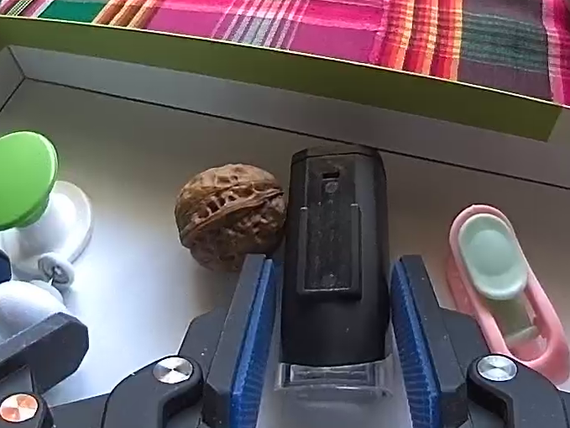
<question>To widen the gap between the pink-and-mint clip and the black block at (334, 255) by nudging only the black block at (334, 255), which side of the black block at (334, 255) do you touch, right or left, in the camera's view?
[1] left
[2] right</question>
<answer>2</answer>
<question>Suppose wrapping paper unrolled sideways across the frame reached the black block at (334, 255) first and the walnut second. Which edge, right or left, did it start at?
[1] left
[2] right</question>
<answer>2</answer>
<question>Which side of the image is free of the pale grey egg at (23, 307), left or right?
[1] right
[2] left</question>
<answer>1</answer>
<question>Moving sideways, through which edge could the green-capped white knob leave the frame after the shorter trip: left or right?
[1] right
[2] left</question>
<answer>2</answer>
